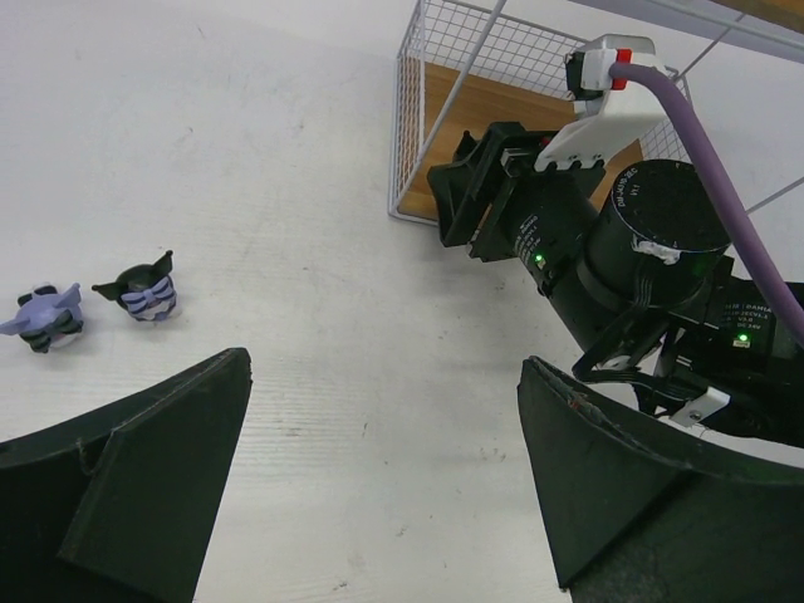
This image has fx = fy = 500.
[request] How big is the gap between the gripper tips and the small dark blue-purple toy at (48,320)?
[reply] Approximately 25.7 cm
